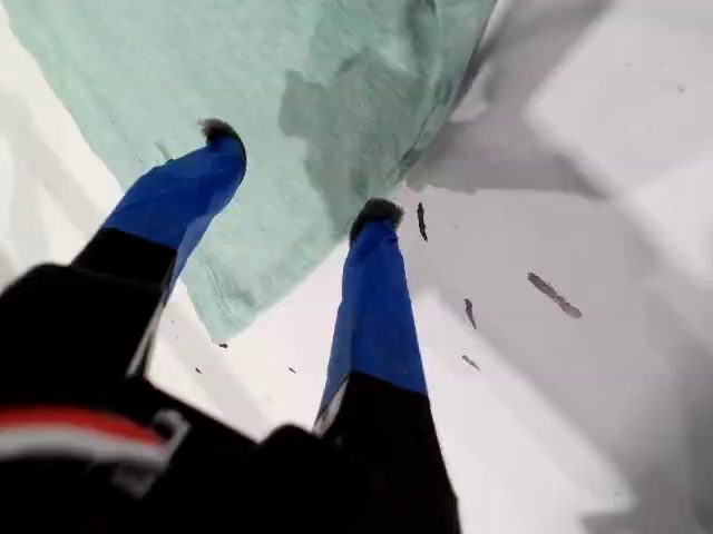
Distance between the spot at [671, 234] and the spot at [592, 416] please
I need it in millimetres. 72
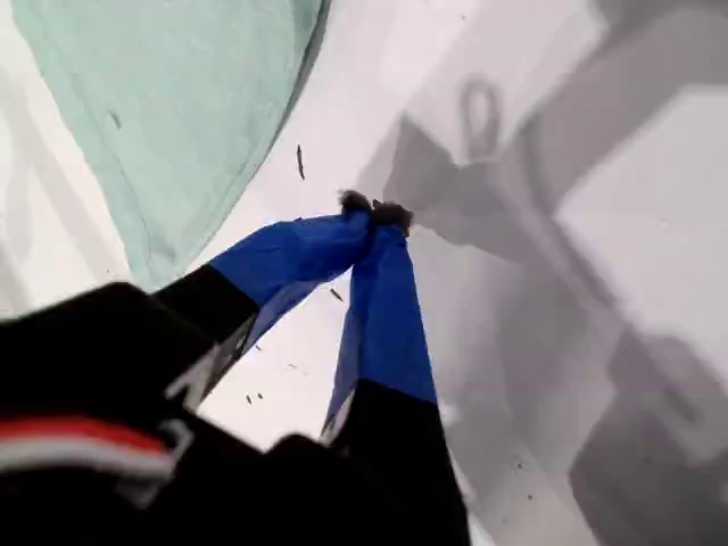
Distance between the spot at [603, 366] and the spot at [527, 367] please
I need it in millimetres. 23
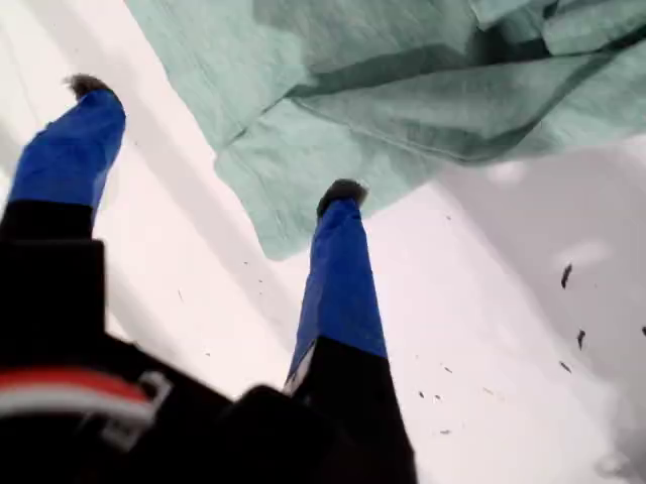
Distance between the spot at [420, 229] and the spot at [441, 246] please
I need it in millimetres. 14
